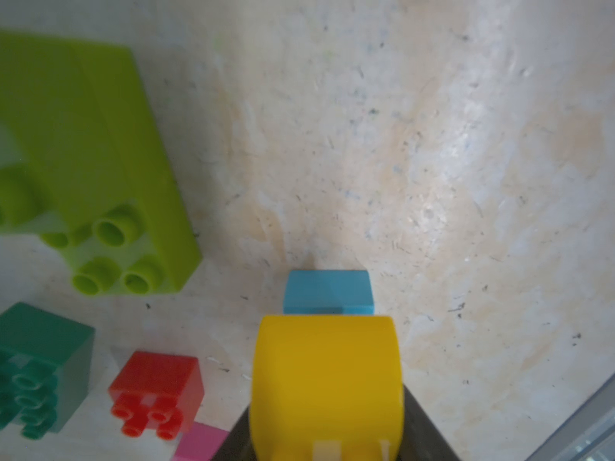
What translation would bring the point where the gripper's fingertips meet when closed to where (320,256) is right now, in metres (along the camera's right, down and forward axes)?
(-0.002, -0.046, 0.005)

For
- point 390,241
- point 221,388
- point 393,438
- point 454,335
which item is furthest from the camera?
point 221,388

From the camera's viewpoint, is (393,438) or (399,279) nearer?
(393,438)

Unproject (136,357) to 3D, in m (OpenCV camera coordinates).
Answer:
(-0.082, 0.058, 0.128)

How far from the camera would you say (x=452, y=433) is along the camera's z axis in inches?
5.96

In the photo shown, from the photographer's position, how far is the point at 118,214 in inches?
2.79

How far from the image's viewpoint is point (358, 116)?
7.4cm

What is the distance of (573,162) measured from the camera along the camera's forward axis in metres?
0.074

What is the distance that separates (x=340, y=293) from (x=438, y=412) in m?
0.116

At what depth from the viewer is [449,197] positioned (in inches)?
3.25

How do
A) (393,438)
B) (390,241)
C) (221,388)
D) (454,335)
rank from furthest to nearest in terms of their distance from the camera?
1. (221,388)
2. (454,335)
3. (390,241)
4. (393,438)

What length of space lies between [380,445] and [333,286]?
45mm

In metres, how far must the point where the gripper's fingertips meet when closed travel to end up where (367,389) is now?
0.040

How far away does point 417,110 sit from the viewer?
72 millimetres

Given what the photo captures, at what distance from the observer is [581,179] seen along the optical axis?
7.6 cm

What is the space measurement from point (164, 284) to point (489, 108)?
0.108 meters

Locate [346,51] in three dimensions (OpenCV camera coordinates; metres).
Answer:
(0.010, -0.043, 0.067)

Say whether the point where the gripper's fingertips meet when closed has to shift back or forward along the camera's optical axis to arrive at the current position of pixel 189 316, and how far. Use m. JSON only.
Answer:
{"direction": "forward", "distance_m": 0.024}

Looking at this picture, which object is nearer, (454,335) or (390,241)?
(390,241)

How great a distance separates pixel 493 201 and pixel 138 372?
16.2 centimetres

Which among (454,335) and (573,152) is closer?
(573,152)

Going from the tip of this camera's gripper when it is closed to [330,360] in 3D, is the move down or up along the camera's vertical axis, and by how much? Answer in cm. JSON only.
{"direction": "up", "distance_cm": 2.6}

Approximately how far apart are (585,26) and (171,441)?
0.264 meters

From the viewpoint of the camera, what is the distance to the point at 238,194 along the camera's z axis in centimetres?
8.8

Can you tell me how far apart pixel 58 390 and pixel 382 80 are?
17.2 cm

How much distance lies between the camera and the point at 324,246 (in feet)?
0.311

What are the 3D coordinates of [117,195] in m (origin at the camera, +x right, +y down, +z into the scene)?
(-0.046, -0.008, 0.067)
